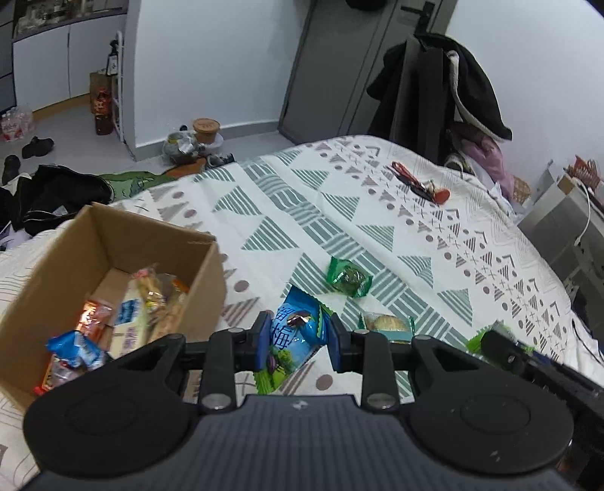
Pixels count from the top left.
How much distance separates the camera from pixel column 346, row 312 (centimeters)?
32.5
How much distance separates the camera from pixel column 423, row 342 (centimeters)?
9.1
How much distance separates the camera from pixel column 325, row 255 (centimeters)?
38.7
